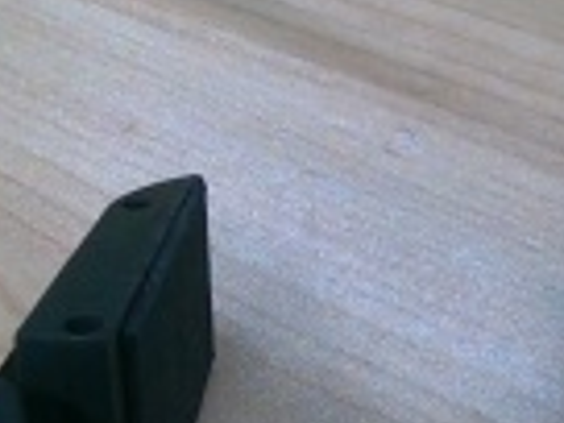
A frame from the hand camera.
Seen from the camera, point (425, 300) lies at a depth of 11.3 centimeters.
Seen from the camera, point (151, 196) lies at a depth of 9.2 centimeters.
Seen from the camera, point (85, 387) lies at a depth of 6.8 centimeters.
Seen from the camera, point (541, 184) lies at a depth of 11.9 centimeters.
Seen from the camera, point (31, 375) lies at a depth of 6.9 centimeters.
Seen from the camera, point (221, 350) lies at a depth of 11.2 centimeters.
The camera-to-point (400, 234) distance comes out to 11.7 centimeters.
